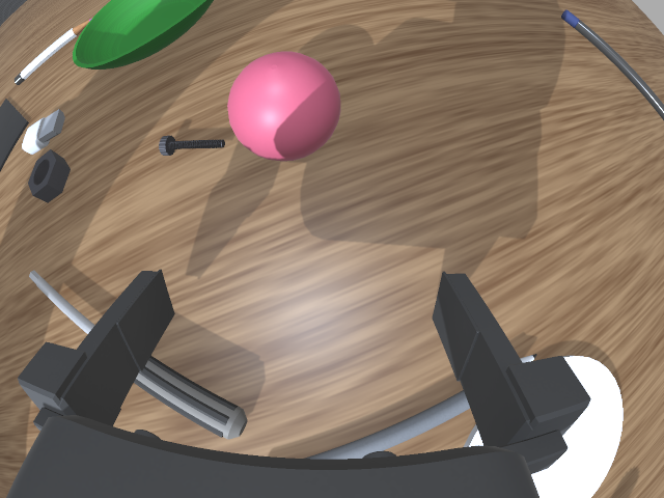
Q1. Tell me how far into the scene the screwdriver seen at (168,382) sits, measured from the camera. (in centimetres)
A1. From the lens, the screwdriver seen at (168,382) is about 9.5 cm away.

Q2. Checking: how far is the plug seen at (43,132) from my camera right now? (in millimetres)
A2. From the viewpoint of this photo, the plug seen at (43,132) is 129 mm away.

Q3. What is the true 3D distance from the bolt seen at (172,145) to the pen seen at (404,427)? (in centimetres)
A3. The vector from the bolt seen at (172,145) to the pen seen at (404,427) has a length of 15.1 cm.

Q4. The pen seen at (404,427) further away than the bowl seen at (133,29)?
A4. nope

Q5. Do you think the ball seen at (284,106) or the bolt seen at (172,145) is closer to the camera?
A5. In the comparison between the ball seen at (284,106) and the bolt seen at (172,145), the closer to the camera is the ball.

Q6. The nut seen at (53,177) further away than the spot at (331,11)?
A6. nope

